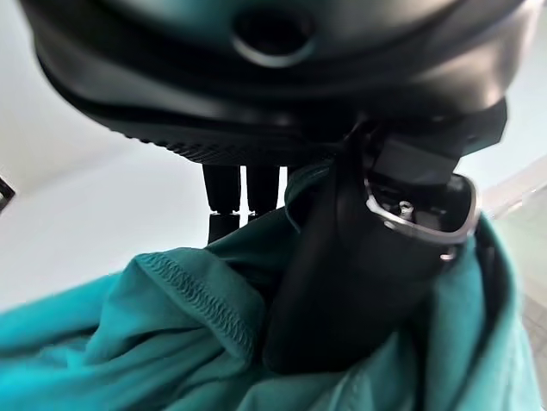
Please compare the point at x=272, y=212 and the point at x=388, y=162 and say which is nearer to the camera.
The point at x=388, y=162.
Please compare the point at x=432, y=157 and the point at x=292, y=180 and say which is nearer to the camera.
The point at x=432, y=157.
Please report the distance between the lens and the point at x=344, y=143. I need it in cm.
6.4 cm.
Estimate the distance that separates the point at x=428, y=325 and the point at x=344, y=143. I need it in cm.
6.0 cm.
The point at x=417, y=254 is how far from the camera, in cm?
6.2 cm.
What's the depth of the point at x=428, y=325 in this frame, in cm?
7.5 cm.
